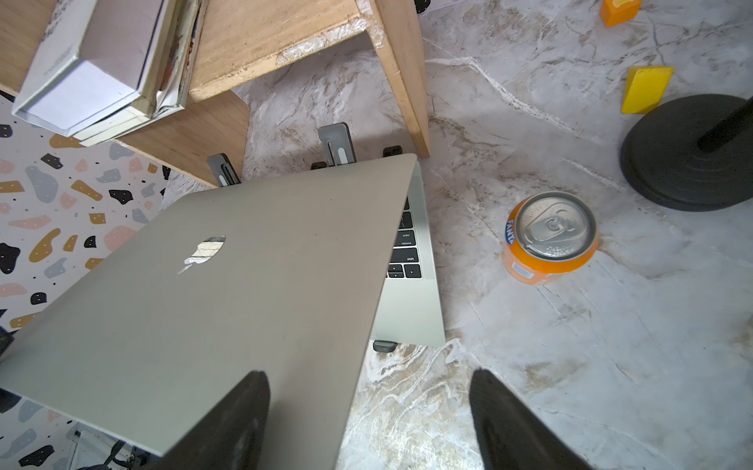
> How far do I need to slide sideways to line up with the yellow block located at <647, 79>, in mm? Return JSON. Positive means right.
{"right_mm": 296}
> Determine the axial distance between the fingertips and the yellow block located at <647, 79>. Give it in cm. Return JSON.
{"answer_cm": 26.4}
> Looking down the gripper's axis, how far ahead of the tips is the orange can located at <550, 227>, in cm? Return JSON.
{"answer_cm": 12.6}
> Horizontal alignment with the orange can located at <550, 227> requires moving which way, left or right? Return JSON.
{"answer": "right"}
